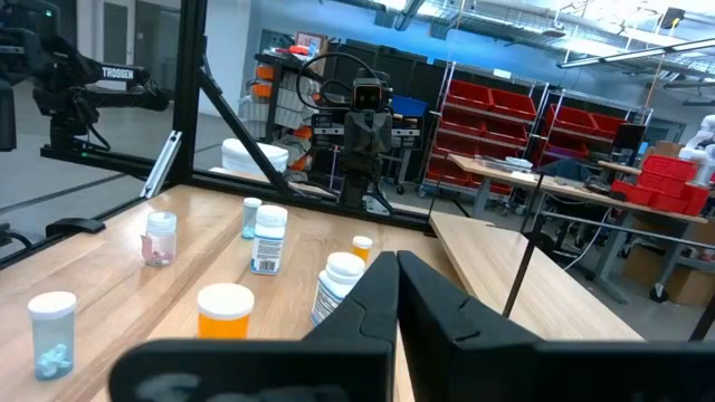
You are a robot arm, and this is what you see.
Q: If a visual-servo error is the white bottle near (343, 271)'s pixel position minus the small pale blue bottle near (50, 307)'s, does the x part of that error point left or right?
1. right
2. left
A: 1. right
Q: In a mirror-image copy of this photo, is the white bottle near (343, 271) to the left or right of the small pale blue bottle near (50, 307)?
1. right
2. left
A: 2. left
